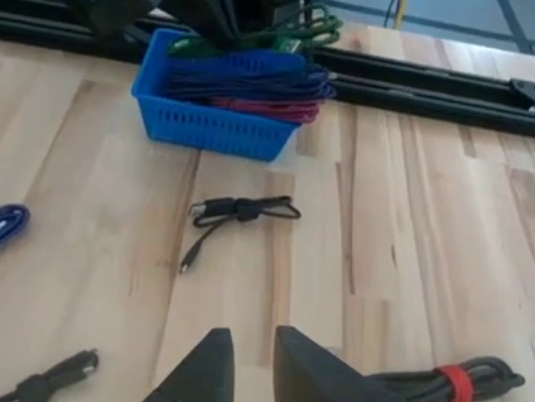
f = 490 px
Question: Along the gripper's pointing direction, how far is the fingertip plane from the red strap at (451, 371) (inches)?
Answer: 7.8

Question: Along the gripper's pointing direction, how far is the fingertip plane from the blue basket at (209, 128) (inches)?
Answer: 14.3

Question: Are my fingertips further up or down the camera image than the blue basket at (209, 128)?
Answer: down

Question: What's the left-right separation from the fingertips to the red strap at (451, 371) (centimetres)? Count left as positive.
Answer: -15.9

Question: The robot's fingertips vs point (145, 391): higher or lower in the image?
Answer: higher

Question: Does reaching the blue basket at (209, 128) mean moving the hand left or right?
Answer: left

